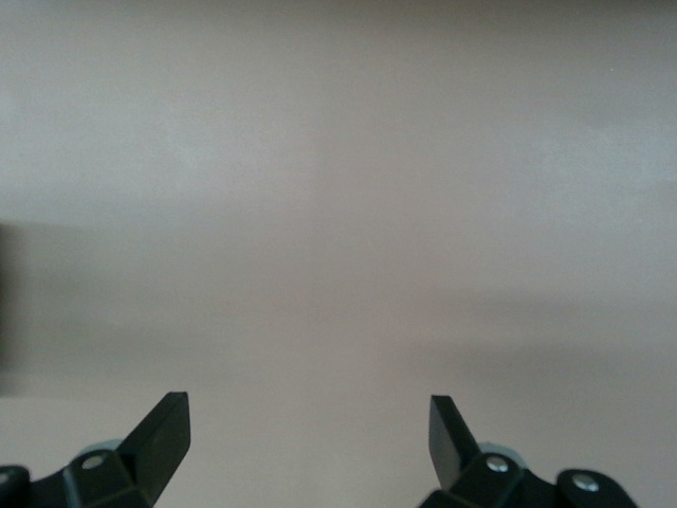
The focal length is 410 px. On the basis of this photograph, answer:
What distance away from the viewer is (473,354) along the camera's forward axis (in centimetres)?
54.9

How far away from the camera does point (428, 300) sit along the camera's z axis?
1.784 feet

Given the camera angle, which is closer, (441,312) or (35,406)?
(441,312)

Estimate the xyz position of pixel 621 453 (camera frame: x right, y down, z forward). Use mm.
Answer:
(383, 270, 554)

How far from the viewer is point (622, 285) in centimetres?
53.0

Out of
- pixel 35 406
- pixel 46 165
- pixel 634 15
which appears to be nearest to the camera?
pixel 634 15

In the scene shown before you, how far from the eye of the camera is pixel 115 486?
0.099 meters

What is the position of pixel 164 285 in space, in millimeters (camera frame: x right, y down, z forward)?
(-241, 40, 557)

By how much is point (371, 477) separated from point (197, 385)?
277 millimetres

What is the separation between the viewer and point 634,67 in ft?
1.644

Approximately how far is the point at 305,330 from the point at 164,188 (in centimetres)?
26.7

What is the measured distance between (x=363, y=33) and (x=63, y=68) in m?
0.393

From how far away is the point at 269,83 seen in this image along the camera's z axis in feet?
1.713

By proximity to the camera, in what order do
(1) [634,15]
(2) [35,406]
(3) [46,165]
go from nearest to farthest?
1. (1) [634,15]
2. (3) [46,165]
3. (2) [35,406]

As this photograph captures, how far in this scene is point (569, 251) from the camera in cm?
52.9

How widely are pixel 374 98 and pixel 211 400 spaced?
1.522 ft

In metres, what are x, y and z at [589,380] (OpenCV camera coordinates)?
(0.334, 0.168, 0.545)

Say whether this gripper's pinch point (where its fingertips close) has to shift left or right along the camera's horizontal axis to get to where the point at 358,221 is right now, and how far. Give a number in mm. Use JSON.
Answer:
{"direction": "right", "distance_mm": 33}

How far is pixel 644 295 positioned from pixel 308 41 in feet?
1.788

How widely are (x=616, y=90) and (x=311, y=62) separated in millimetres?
382

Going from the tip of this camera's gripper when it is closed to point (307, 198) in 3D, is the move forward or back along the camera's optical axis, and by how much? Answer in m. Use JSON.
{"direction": "forward", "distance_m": 0.372}

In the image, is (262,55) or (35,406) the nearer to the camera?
(262,55)

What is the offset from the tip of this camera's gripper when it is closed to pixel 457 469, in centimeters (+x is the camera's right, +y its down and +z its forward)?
(4.4, 0.1, -4.8)

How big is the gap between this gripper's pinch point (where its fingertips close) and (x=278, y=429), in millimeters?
454

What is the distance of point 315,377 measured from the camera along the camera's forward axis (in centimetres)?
56.1

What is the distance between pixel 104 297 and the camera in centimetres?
56.3

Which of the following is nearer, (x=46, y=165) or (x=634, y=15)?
(x=634, y=15)
